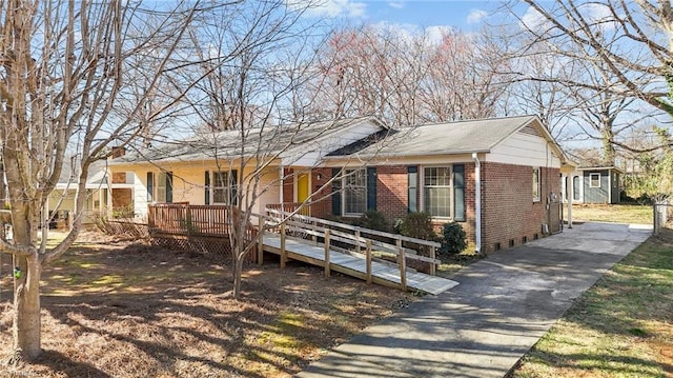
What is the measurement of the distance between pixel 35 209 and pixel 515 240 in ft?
43.3

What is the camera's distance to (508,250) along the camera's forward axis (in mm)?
13820

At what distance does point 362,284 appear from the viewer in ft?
30.9

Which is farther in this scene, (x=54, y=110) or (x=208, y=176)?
(x=208, y=176)

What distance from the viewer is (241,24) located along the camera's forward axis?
7207mm

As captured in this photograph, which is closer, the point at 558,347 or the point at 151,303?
the point at 558,347

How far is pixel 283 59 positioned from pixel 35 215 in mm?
4598

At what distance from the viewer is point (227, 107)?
8.83m

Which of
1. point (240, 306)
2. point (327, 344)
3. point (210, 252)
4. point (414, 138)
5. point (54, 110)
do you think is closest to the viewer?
point (54, 110)

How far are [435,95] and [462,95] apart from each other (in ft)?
5.27

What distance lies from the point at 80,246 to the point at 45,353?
1008 centimetres

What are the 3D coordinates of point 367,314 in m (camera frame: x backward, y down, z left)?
(-7.61, 2.06, -0.51)

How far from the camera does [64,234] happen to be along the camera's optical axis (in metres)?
19.7

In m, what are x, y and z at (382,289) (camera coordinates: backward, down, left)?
(-9.14, 1.98, -0.91)

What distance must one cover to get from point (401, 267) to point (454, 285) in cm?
129

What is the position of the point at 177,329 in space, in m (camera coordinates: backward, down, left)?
(-6.41, 1.94, 2.21)

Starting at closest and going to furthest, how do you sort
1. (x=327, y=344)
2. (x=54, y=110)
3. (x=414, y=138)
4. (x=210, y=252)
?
(x=54, y=110) → (x=327, y=344) → (x=210, y=252) → (x=414, y=138)

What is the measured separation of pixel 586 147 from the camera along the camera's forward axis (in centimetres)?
3916

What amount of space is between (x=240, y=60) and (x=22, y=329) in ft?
15.8

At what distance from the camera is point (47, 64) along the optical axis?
5.11m

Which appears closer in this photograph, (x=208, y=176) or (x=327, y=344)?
(x=327, y=344)

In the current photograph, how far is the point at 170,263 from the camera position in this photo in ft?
38.3

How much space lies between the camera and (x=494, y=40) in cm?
898
